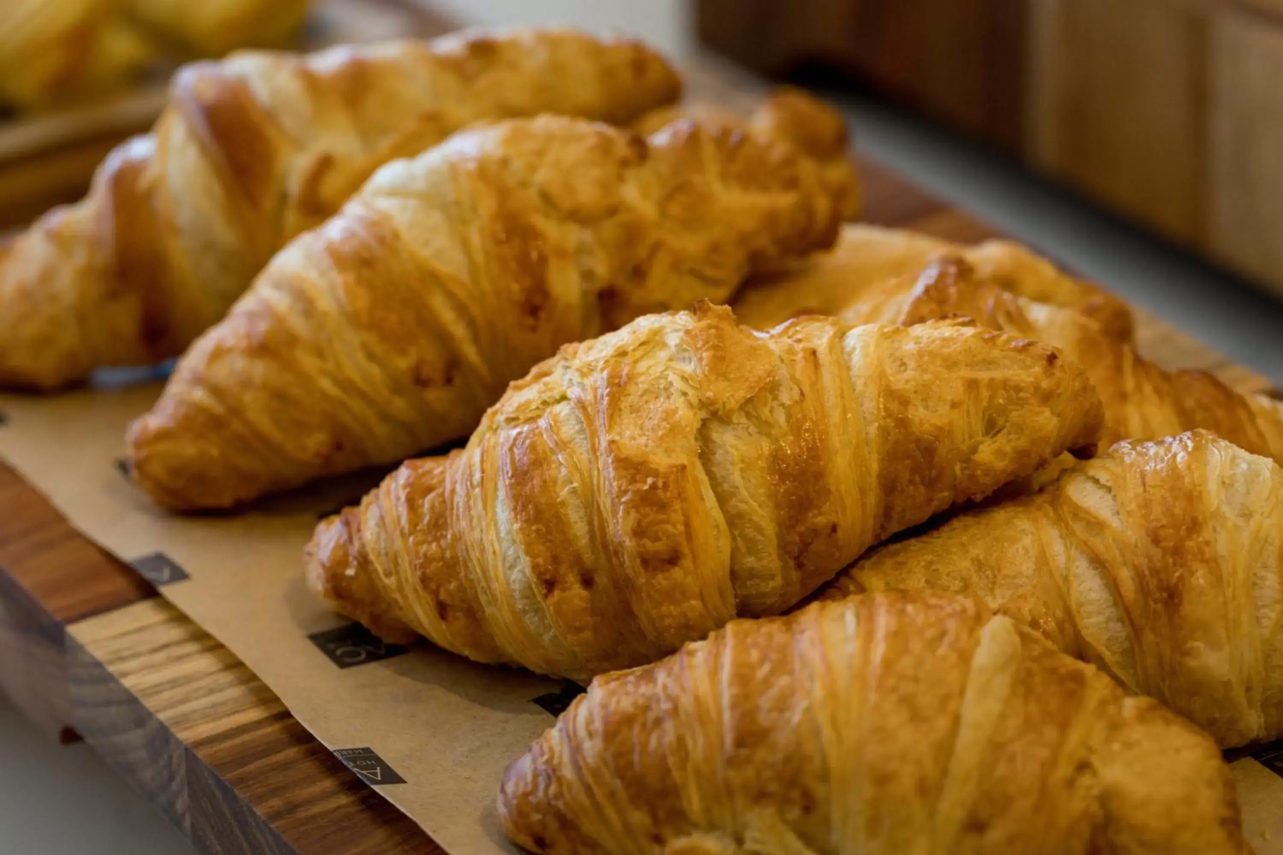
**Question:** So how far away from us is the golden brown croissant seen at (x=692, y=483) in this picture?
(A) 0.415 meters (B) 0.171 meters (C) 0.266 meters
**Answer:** A

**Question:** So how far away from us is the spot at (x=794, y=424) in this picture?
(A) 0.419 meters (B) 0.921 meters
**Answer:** A

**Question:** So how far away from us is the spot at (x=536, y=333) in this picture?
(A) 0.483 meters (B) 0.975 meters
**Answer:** A

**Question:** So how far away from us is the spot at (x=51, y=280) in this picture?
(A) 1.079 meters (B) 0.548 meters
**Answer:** B

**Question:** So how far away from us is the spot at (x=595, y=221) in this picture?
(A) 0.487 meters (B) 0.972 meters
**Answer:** A

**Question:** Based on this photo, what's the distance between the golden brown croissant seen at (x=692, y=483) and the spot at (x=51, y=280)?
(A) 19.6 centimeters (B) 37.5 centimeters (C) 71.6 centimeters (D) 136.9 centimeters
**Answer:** A

